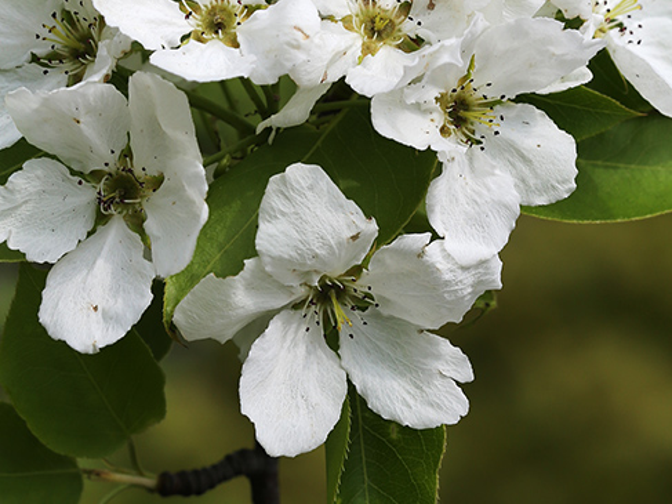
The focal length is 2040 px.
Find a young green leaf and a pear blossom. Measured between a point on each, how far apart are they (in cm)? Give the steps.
Young green leaf: pixel (315, 147), depth ≈ 25.7 cm
Pear blossom: pixel (337, 315), depth ≈ 25.7 cm
Offset across the image ≈ 2.1 cm
Depth offset = 25.7 − 25.7 = 0.0 cm
Straight-line distance = √(offset across the image² + depth offset²) = √(2.1² + 0.0²) = 2.1 cm
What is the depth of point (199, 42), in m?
0.250
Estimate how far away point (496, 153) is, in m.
0.258
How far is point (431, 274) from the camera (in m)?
0.250
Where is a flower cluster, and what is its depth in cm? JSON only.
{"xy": [315, 39], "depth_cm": 24.2}
